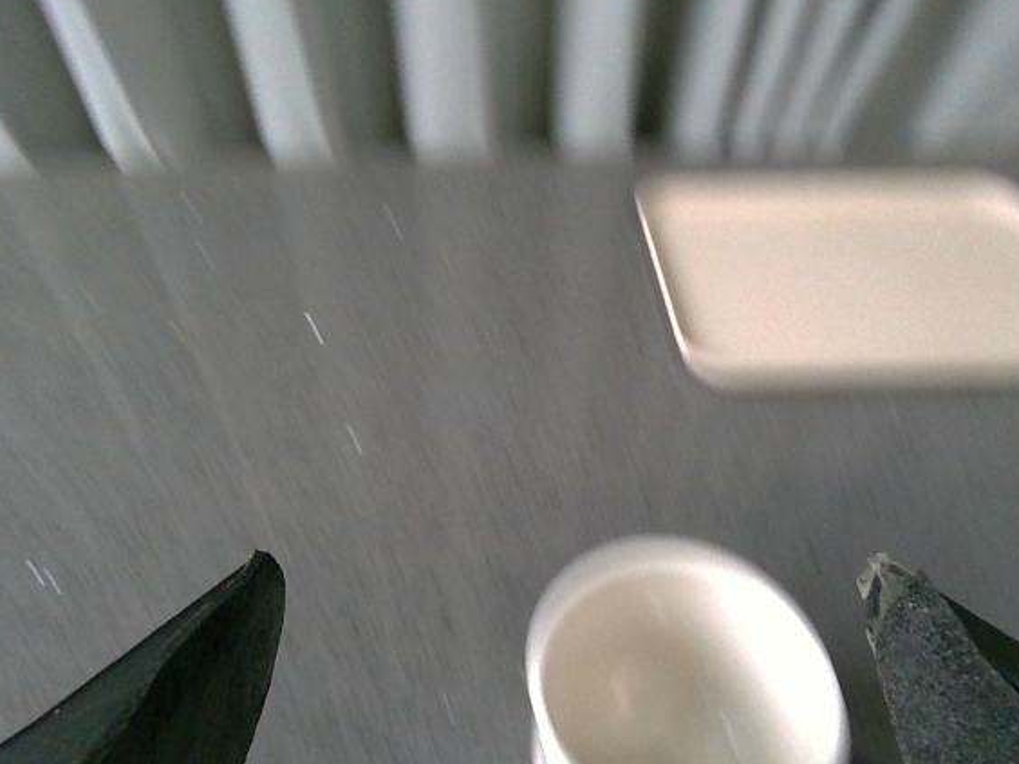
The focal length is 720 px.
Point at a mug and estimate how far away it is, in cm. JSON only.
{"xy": [685, 699], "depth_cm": 29.5}
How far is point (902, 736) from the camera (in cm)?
9.1
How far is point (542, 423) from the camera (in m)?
0.399
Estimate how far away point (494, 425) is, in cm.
39.8
